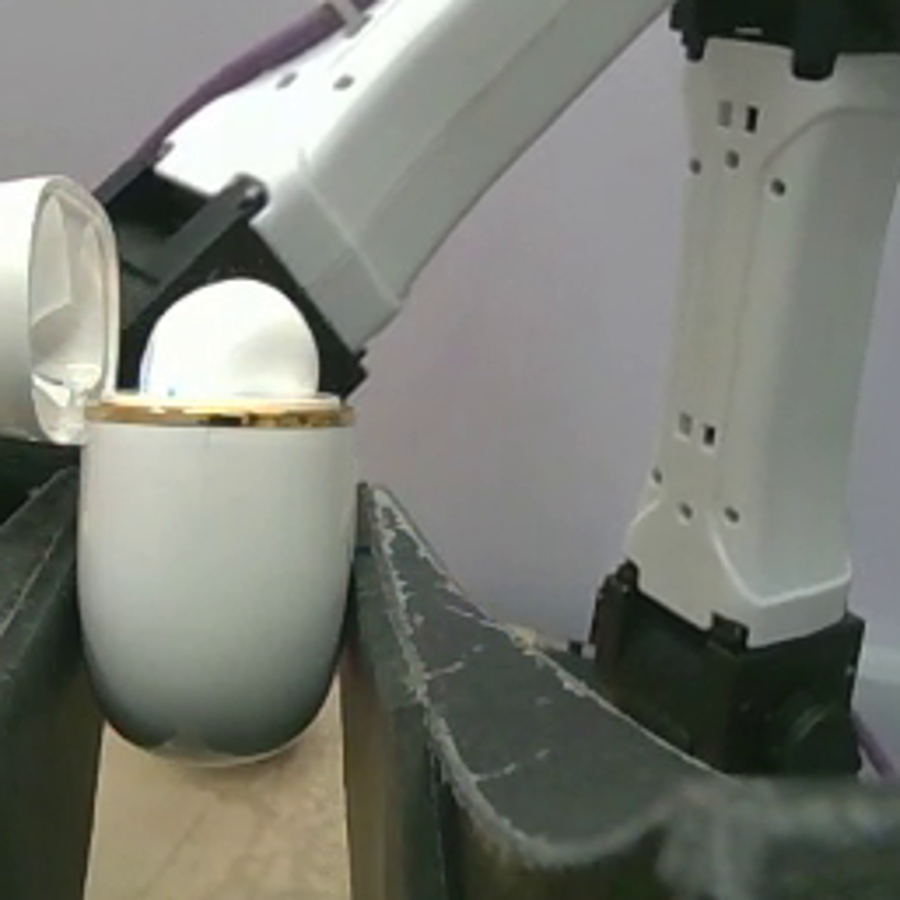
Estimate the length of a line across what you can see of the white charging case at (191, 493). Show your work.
Physical span ≈ 5.1 cm
Edge pixels: (10, 183), (317, 709)
Span in pixels = √((317 - 10)² + (709 - 183)²) = 609 px
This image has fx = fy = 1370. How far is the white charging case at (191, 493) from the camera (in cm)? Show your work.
Depth = focal length · physical span / span in pixels = 1370 · 5.1 / 609 = 11.5 cm
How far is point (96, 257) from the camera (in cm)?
13.4
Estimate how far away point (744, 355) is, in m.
0.427
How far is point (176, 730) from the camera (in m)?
0.109
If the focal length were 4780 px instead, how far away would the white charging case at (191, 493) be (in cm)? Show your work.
Depth = focal length · physical span / span in pixels = 4780 · 5.1 / 609 = 40.0 cm
